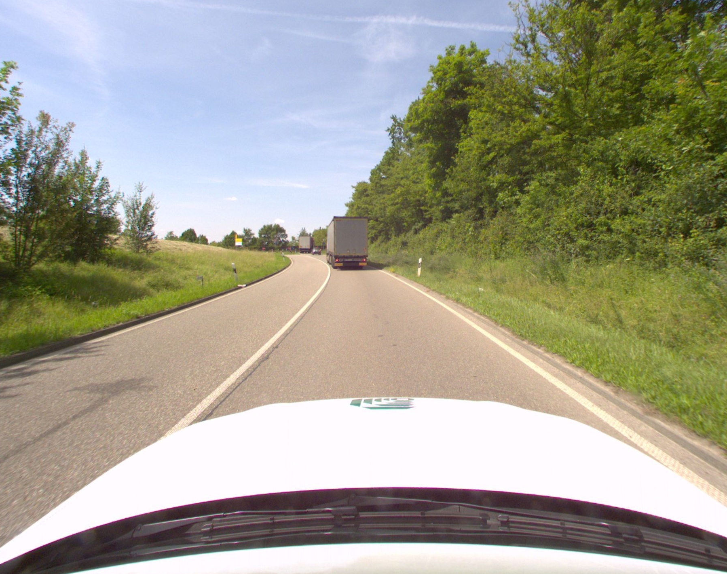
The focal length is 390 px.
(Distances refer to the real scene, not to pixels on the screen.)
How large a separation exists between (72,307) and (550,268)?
13.1 m

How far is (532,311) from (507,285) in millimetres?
4318

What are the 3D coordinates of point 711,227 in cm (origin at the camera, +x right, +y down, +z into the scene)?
(666, -113, 719)

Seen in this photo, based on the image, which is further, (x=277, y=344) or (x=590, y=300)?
(x=590, y=300)

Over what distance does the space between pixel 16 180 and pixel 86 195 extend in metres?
4.10

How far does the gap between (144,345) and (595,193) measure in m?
11.2

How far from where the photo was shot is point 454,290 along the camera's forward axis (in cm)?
1186

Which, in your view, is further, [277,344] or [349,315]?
[349,315]

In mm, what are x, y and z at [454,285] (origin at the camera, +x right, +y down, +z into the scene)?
(3219, -78, 13684)

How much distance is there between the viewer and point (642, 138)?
28.5 ft

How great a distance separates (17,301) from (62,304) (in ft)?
3.00

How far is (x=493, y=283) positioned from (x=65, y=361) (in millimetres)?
11555

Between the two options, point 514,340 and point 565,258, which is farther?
point 565,258

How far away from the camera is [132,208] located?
20.2 m

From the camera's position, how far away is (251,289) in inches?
658

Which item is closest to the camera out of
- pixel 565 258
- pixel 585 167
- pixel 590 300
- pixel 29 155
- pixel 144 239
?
pixel 590 300

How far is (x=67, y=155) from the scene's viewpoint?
13683 mm

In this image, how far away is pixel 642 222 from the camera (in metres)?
8.72

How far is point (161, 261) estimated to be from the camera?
1893 cm

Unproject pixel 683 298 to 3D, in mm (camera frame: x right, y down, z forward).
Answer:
(5049, 176, 6026)

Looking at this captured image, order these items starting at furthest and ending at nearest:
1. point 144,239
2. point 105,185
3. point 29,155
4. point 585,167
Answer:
1. point 144,239
2. point 105,185
3. point 29,155
4. point 585,167

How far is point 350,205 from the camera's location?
7328 centimetres

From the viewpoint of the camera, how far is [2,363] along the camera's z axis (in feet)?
19.4
